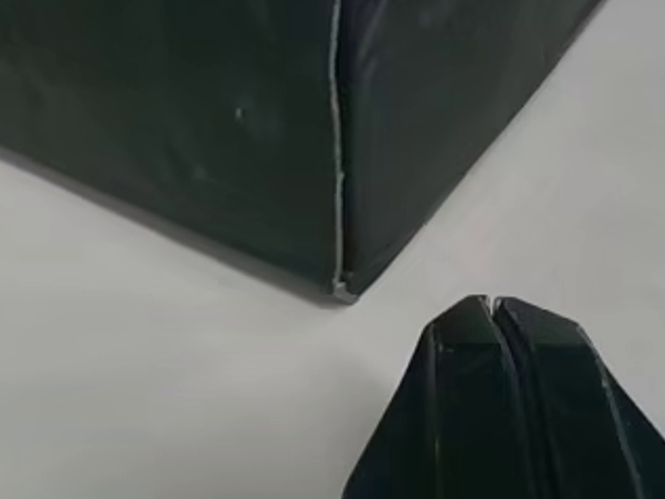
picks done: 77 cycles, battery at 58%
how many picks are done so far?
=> 77 cycles
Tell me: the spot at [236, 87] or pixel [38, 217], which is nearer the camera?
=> the spot at [236, 87]
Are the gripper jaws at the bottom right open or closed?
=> The jaws look closed, with only a thin gap between them.
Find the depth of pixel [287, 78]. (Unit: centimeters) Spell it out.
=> thirteen centimetres
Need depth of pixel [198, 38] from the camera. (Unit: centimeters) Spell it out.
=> thirteen centimetres
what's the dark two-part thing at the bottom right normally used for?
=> gripping objects
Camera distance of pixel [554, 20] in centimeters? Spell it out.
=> nineteen centimetres
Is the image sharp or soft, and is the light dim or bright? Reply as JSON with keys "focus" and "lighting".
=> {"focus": "soft", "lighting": "dim"}
